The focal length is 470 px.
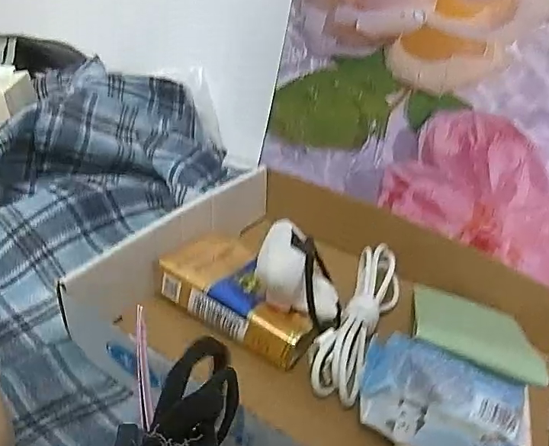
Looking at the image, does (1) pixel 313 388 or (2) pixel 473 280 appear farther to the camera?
(2) pixel 473 280

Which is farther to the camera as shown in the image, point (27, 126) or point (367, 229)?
point (27, 126)

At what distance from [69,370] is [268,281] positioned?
101 millimetres

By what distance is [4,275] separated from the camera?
0.827 feet

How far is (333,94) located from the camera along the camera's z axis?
14.24 inches

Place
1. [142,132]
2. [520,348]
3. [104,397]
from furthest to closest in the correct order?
1. [142,132]
2. [520,348]
3. [104,397]

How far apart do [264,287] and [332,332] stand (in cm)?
3.9

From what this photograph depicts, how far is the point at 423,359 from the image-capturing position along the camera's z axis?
0.596 feet

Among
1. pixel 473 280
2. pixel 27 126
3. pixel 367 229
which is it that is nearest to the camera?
pixel 473 280

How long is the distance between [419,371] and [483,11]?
0.858 feet

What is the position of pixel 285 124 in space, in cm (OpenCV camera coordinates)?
(1.1, -8.2, 38.5)

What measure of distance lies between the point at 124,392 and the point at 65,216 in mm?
143

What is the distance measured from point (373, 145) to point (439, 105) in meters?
0.061

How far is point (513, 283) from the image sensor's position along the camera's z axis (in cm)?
26.3

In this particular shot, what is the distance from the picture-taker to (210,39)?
1.510 ft

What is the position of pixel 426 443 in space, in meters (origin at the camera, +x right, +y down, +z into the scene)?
(0.067, 0.085, 0.171)

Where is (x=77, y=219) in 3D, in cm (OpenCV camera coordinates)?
(-12.8, -0.5, 28.9)

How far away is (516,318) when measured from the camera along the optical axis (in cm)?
26.5

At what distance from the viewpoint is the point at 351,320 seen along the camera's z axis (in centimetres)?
22.5

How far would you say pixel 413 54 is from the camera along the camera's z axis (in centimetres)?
32.5

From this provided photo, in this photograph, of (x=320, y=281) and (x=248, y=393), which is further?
(x=320, y=281)

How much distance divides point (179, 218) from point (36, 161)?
185mm

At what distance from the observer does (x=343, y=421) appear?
193 mm
